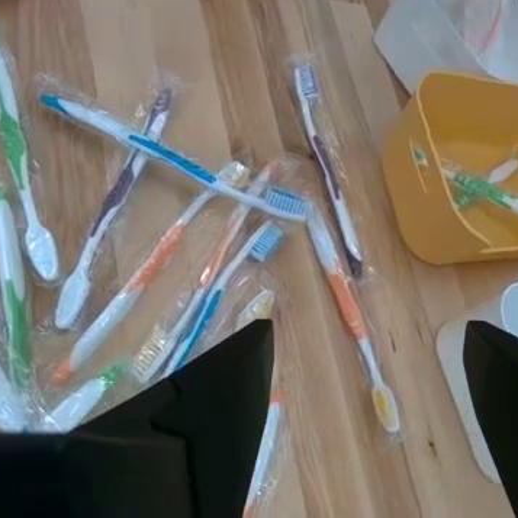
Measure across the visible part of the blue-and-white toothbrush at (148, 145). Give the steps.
True size ≈ 17.7 cm
Endpoints: (46, 94), (297, 221)
Apparent size = √((297 − 46)² + (221 − 94)²) = 281 px
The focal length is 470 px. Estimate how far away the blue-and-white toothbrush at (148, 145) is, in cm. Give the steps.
Depth = focal length × true size ÷ apparent size = 470 × 17.7 ÷ 281 = 29.6 cm
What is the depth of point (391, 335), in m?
0.35
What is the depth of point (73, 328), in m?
0.26
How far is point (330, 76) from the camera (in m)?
0.42
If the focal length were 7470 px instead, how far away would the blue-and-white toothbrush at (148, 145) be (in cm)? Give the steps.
Depth = focal length × true size ÷ apparent size = 7470 × 17.7 ÷ 281 = 470.5 cm
